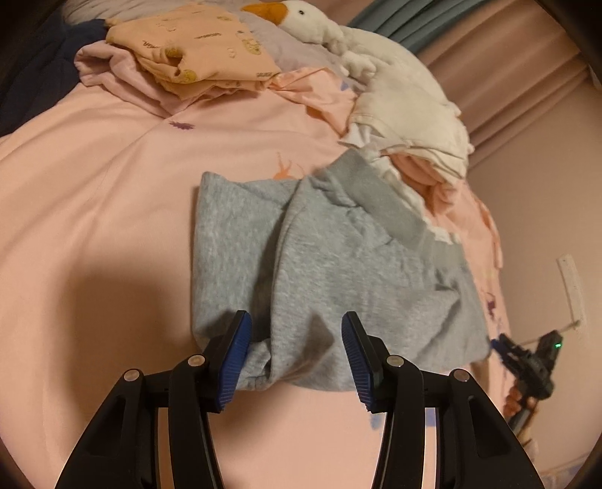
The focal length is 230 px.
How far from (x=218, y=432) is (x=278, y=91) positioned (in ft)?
1.366

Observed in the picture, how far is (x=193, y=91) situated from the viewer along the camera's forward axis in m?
0.158

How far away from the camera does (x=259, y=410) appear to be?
115 millimetres

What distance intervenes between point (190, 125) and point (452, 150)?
413 millimetres

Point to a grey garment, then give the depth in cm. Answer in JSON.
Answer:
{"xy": [323, 271], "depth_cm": 15.7}

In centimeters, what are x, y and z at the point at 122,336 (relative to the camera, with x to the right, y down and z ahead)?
(-9.4, 4.2, 9.1)

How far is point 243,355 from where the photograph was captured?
9.6 cm

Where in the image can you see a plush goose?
(338, 34)

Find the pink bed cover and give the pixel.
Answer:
(94, 210)

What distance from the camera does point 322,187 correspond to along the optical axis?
0.212 metres

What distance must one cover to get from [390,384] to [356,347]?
23 millimetres

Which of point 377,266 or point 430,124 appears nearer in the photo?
point 377,266

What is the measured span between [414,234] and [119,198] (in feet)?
0.924

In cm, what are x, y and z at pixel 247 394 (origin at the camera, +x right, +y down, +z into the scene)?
(-3.1, 7.9, 11.6)

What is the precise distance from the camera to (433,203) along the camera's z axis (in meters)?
0.430

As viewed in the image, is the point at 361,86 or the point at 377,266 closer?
the point at 377,266

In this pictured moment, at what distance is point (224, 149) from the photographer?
0.181 m

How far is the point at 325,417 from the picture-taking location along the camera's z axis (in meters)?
0.134

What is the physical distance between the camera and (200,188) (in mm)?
136

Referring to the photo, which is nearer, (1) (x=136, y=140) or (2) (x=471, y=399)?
(2) (x=471, y=399)
